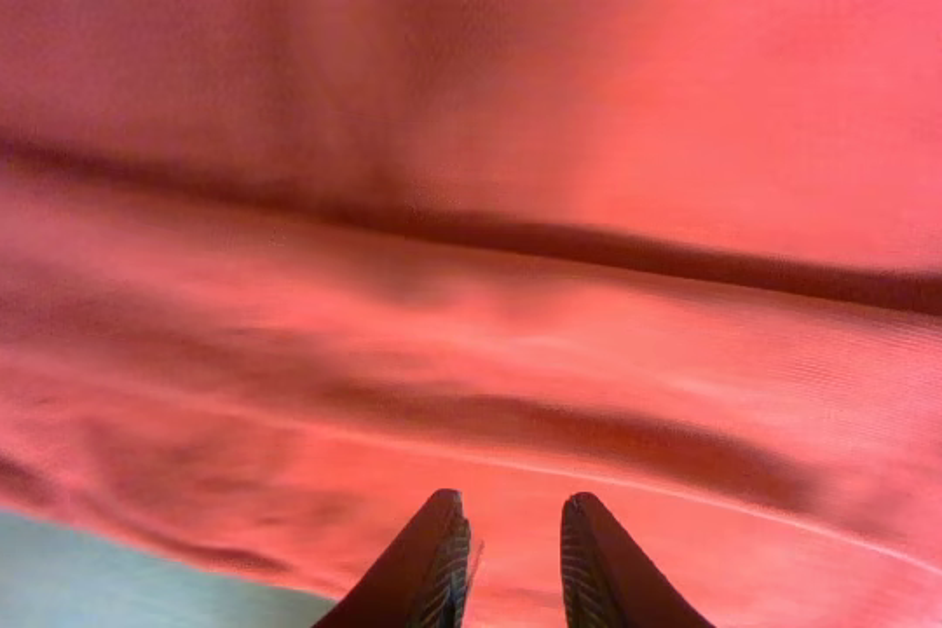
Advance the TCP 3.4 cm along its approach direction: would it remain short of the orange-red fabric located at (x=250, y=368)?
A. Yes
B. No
A.
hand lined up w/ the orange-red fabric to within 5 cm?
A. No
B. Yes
A.
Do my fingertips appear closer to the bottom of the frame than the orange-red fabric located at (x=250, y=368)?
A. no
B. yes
B.
